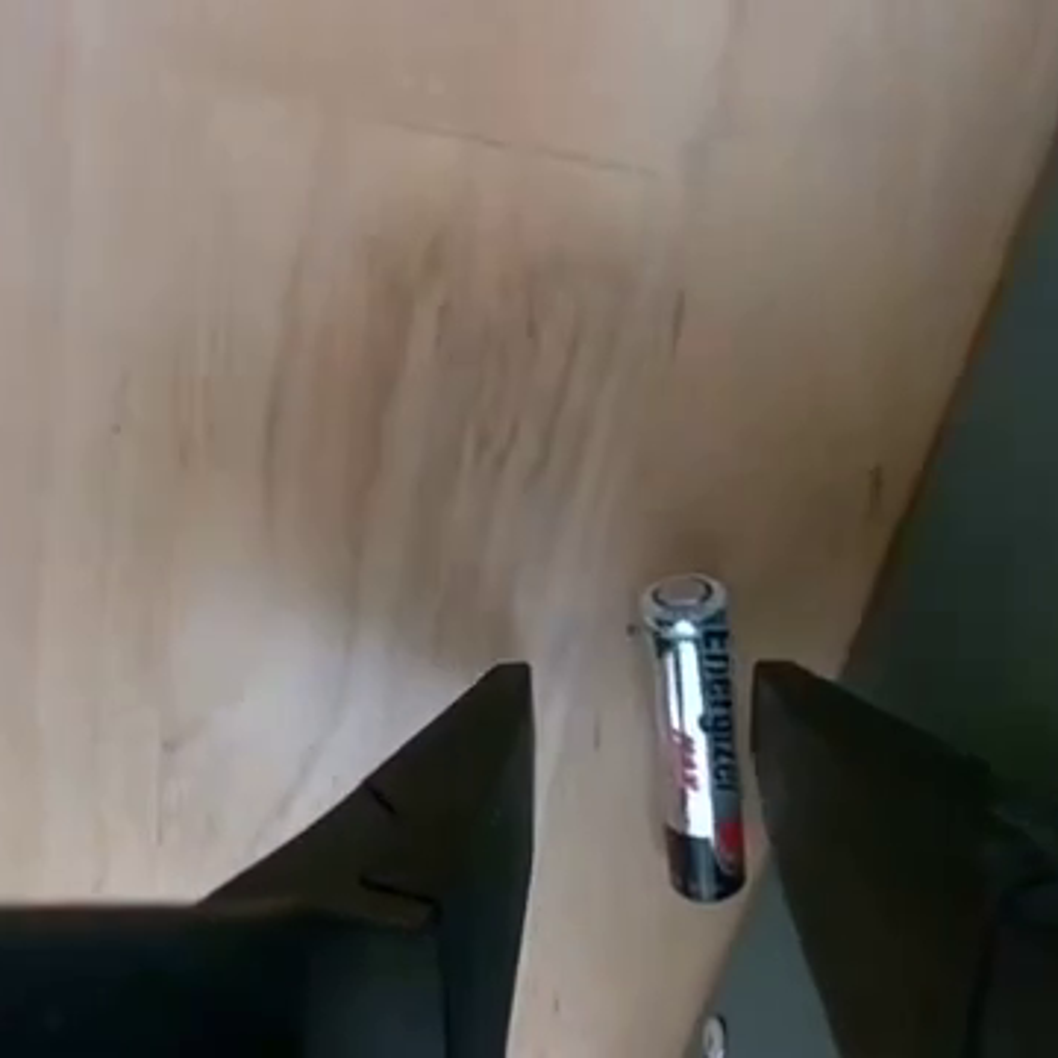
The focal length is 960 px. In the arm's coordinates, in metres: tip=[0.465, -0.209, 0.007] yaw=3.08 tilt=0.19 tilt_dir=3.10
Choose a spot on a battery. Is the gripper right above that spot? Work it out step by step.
Battery: at (683, 601)
Going straight down, the gripper lands at: (639, 693)
Gap right in the image ~ 0.005 m
Gap up in the image ~ 0.011 m
Image right, in the arm's axes = (cos(yaw), sin(yaw)) = (cos(3.08), sin(3.08)) = (-0.998, 0.062)
Image up, in the arm's axes = (-sin(yaw), cos(yaw)) = (-0.062, -0.998)
Move = gap right * image right + gap up * image up = 0.005 * (-0.998, 0.062) + 0.011 * (-0.062, -0.998) = (-0.006, -0.011) m
Goal = tip + move = (0.465, -0.209) + (-0.006, -0.011) = (0.459, -0.220) m
Length of the move = sqrt((-0.006)**2 + (-0.011)**2) = 0.013 m
Lined up (within 0.02 m)? 0.013 < 0.02, so yes
